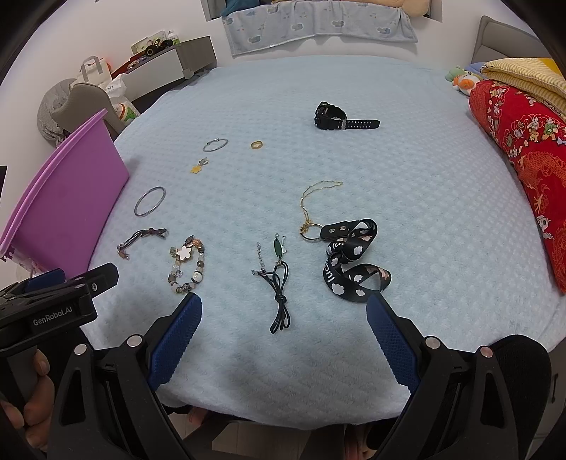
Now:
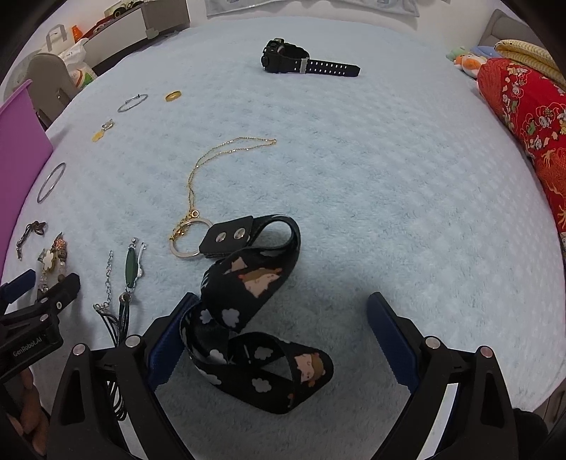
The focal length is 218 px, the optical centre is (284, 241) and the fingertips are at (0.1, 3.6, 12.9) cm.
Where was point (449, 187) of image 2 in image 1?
[437, 201]
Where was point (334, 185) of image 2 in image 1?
[376, 205]
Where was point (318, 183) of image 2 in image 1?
[368, 205]
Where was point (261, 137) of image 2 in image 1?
[334, 180]
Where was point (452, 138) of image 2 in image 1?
[442, 168]
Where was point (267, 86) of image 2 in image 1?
[326, 144]
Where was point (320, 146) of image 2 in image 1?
[366, 185]
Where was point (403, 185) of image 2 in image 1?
[410, 202]
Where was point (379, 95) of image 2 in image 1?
[394, 144]
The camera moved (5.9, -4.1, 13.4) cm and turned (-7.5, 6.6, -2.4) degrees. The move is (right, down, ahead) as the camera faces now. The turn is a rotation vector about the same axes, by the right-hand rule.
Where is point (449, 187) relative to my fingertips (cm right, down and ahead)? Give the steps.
Match in image 1: (437, 201)
Lens distortion: too large to triangulate
Depth: about 13.9 cm
Right of the camera: about 13.7 cm
Down from the camera: about -4.5 cm
Offset = (right, down, depth) - fingertips = (13.7, -4.5, 13.9) - (0.1, 3.6, 12.9) = (13.6, -8.1, 1.0) cm
Is that point where the fingertips would close? no
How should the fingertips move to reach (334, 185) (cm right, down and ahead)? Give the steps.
Match in image 1: (376, 205)
Lens distortion: too large to triangulate
Depth: about 13.6 cm
Right of the camera: about 3.3 cm
Down from the camera: about -3.6 cm
Offset = (right, down, depth) - fingertips = (3.3, -3.6, 13.6) - (0.1, 3.6, 12.9) = (3.2, -7.2, 0.7) cm
Is that point where the fingertips would close? no
